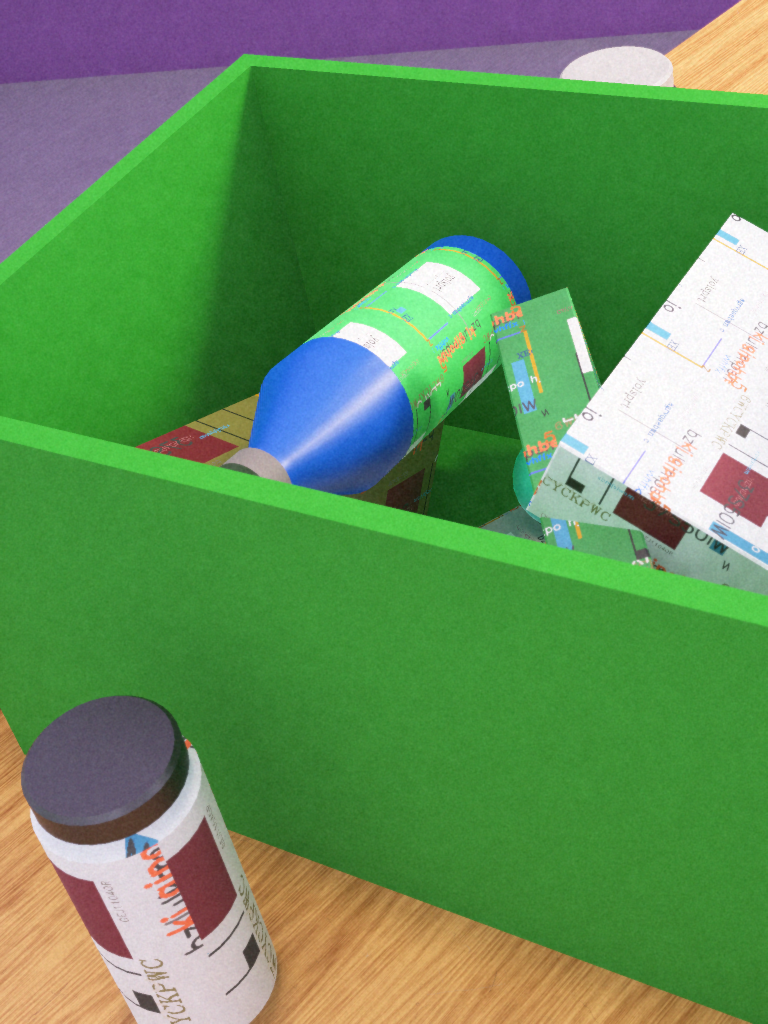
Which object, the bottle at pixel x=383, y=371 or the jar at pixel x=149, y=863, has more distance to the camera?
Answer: The bottle.
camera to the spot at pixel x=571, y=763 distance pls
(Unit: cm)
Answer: About 51.1 centimetres.
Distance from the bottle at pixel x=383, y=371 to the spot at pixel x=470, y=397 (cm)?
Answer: About 22.1 centimetres.
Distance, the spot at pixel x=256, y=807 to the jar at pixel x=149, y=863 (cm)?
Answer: About 13.5 centimetres.
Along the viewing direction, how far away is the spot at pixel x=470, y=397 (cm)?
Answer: About 84.1 centimetres.
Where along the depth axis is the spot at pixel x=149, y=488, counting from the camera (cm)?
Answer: About 52.6 centimetres.
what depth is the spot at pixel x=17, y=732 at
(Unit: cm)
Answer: About 72.1 centimetres.
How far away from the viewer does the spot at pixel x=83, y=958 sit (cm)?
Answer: About 64.0 centimetres.
